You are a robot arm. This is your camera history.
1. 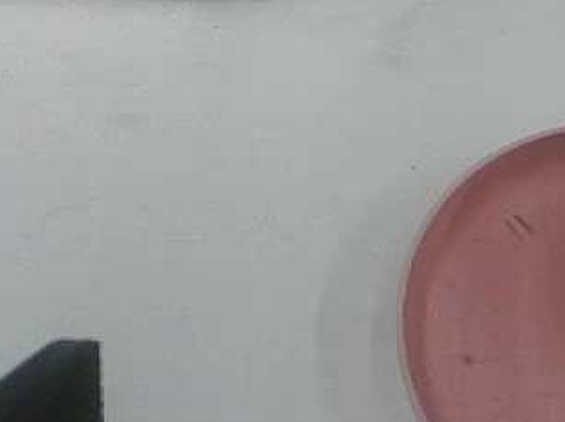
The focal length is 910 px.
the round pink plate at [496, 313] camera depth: 39.6 centimeters
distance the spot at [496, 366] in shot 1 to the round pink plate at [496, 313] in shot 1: 2.5 centimeters
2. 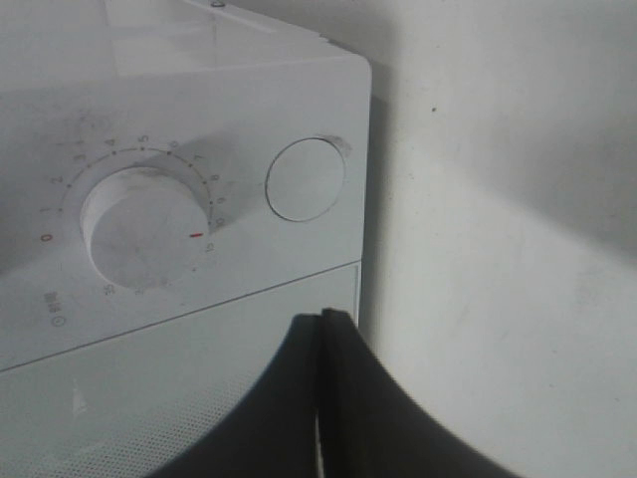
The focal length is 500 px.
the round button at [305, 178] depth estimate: 19.2 centimeters
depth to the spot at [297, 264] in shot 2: 21.0 centimeters
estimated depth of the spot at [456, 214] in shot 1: 40.1 centimeters
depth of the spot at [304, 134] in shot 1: 46.8 centimeters
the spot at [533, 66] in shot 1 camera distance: 48.1 centimeters
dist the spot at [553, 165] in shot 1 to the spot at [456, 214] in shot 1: 5.5 centimeters
